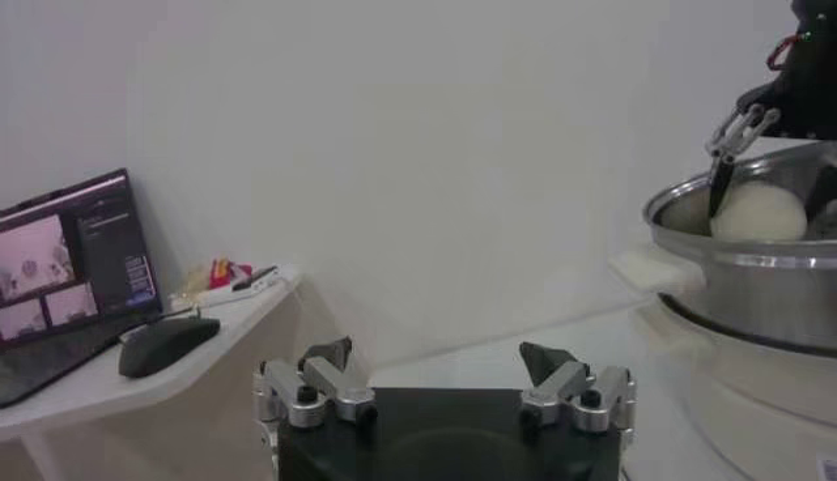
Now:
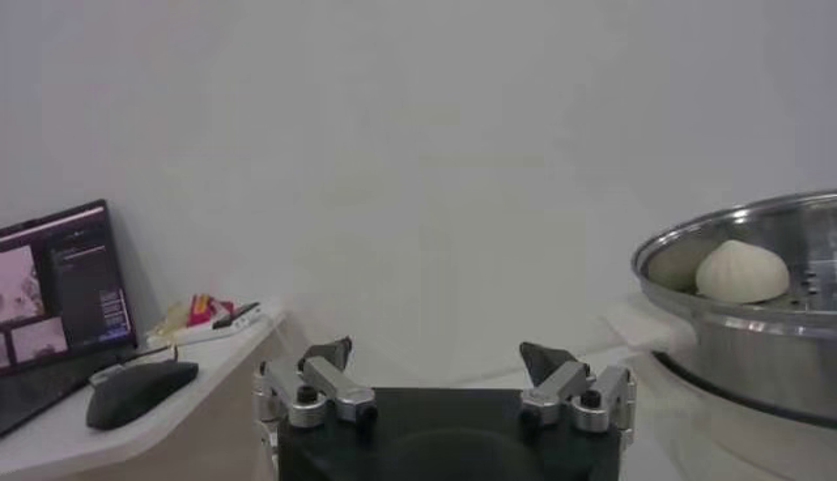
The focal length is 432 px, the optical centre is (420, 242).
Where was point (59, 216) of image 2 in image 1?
[83, 185]
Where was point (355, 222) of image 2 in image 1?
[368, 186]
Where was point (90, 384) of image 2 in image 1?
[120, 342]
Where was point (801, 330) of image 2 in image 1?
[812, 262]
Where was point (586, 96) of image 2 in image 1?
[601, 50]
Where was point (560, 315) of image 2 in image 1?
[574, 276]
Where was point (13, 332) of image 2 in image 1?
[47, 297]
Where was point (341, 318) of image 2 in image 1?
[356, 281]
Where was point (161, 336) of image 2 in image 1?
[184, 299]
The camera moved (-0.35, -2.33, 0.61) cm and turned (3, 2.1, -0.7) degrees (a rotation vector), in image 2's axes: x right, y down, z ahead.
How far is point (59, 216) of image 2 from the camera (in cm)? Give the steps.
In image 1: (83, 185)
Lens distortion: small
With the camera's turn undone = (83, 185) rotated by (-3, -2.1, 0.7) degrees = (59, 202)
Shift in y = 202 - 216 = -14 px
Pixels from centre = 202 - 242 = -40 px
Depth = (focal length · move down - pixels from centre · move ahead) / shift = (432 · (-2.33) - (-40) · 0.61) / (-14) = (-1006.56 - (-24.4)) / (-14) = -982.16 / (-14) = 70.2 cm
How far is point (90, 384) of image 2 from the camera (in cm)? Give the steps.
In image 1: (120, 342)
Lens distortion: small
With the camera's turn undone = (120, 342) rotated by (-3, -2.1, 0.7) degrees = (90, 365)
Shift in y = 365 - 384 = -19 px
Pixels from centre = 365 - 242 = 123 px
Depth = (focal length · move down - pixels from centre · move ahead) / shift = (432 · (-2.33) - 123 · 0.61) / (-19) = (-1006.56 - 75.03) / (-19) = -1081.59 / (-19) = 56.9 cm
